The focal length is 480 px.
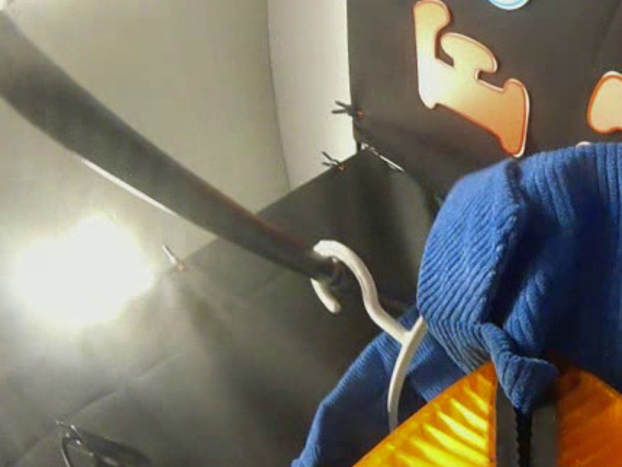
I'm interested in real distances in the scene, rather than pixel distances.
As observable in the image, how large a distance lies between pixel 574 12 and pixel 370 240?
87.6 cm

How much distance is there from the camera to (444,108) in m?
0.973

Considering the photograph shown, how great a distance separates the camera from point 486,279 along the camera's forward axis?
0.412 feet

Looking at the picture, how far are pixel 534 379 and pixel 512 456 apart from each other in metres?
0.027

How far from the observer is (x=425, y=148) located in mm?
1144

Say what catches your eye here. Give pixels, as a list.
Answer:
- rail (76, 116)

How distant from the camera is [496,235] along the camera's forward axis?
0.414 feet

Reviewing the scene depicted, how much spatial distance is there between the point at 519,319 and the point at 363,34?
113.3cm

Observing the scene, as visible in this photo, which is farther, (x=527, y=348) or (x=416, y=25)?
(x=416, y=25)

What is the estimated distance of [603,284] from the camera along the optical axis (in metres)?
0.119

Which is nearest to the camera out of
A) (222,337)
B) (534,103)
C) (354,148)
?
(534,103)

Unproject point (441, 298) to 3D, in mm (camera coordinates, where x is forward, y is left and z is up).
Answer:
(141, -40, -24)

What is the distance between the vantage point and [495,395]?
111 mm

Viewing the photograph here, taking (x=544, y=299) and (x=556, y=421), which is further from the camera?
(x=544, y=299)

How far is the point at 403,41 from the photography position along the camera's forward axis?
95.8 centimetres

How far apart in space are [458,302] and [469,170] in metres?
0.973

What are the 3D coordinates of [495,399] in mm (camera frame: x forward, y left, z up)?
(110, -43, -52)

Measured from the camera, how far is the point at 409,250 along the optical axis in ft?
4.110
